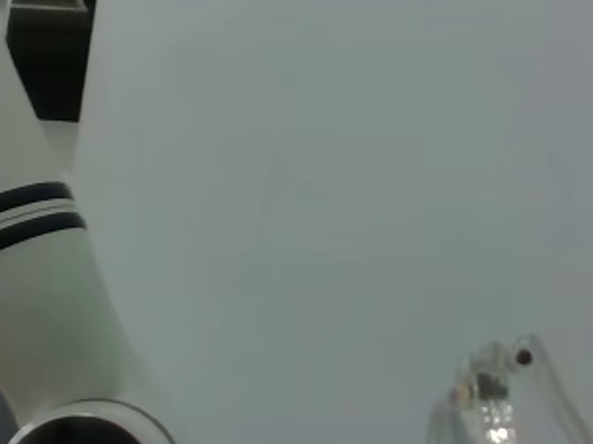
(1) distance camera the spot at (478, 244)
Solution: Looks like 31.2 in.
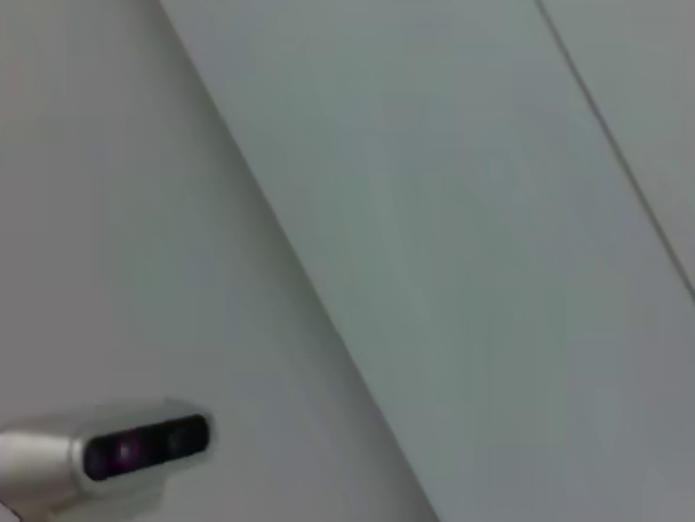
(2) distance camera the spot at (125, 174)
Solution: Looks like 34.9 in.
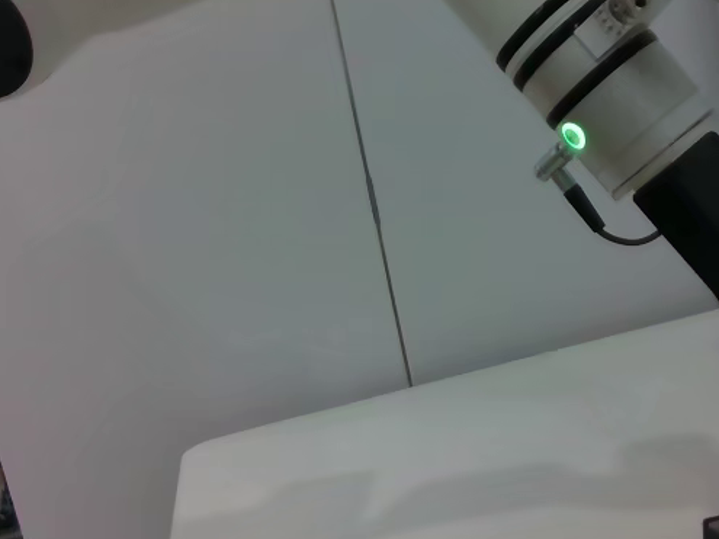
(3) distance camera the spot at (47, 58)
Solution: Looks like 16.4 in.
